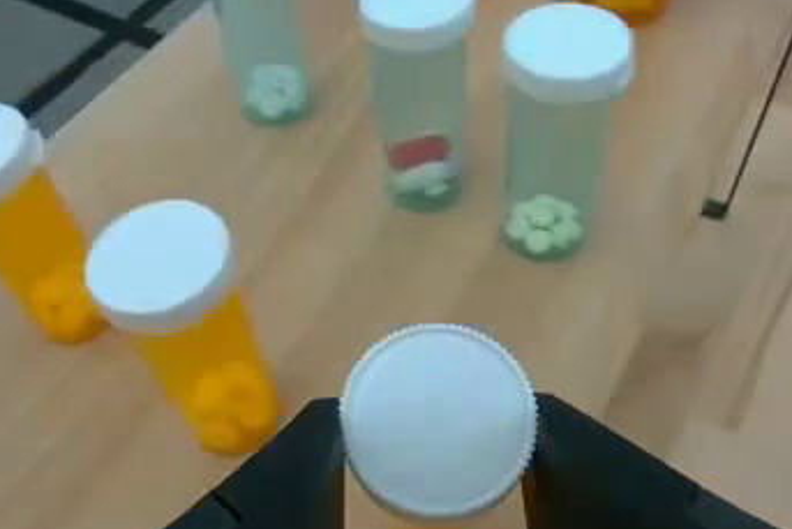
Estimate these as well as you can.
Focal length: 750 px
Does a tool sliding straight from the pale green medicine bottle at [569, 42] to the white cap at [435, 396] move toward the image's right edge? no
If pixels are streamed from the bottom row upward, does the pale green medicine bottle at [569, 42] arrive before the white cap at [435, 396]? no
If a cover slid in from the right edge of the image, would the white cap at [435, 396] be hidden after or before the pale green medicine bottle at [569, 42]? after
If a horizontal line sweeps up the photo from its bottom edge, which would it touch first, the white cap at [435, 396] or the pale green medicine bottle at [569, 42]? the white cap
